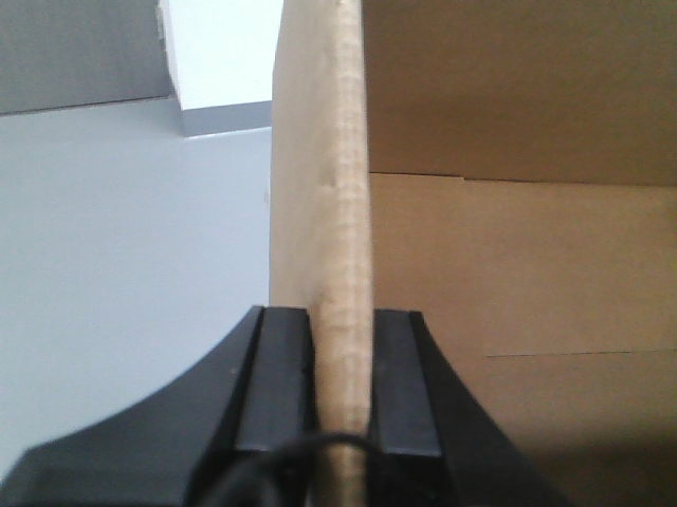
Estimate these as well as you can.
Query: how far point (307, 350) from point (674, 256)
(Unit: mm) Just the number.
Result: 399
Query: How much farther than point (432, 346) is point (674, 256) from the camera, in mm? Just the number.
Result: 296
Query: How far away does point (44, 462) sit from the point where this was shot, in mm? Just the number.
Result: 58
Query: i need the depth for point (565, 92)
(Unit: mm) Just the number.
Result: 287
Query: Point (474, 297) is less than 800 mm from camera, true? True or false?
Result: true
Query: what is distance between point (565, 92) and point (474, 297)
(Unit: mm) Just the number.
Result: 143
